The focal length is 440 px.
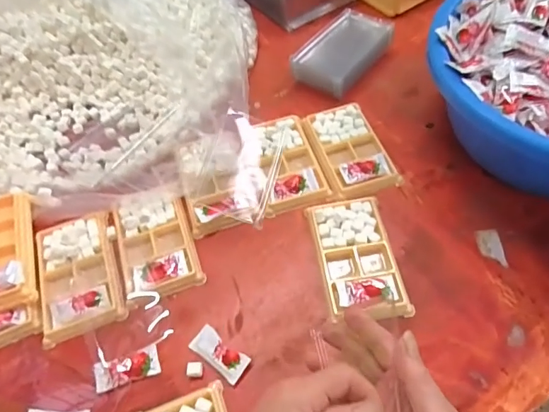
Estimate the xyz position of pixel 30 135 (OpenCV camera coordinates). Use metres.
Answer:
(-0.324, -0.094, 0.602)

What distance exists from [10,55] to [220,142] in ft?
1.054

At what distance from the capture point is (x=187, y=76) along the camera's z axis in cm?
59.7

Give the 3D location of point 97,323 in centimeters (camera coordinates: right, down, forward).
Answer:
(-17.0, 11.4, 43.5)

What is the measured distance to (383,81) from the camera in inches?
23.89

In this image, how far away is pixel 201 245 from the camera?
0.484 m

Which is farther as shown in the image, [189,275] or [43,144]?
[43,144]

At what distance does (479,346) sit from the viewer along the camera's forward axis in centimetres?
39.0

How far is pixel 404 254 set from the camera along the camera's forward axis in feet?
1.474

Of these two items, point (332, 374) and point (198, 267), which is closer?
point (332, 374)

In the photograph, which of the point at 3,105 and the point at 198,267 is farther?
the point at 3,105

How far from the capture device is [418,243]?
0.452 meters

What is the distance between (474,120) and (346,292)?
202 millimetres

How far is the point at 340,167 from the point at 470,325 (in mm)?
215

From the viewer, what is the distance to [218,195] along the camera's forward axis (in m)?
0.504

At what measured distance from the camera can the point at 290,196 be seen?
49.8 centimetres

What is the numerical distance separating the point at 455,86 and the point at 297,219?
21.0cm

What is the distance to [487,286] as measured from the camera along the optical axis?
1.379ft

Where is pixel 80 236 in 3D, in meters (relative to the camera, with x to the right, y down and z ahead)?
(-0.213, 0.033, 0.495)

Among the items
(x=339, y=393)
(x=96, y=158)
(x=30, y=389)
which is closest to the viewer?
(x=339, y=393)

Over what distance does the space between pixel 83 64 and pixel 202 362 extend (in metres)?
0.455

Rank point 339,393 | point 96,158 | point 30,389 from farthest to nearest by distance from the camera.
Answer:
point 96,158, point 30,389, point 339,393

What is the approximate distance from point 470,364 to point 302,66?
1.351 feet
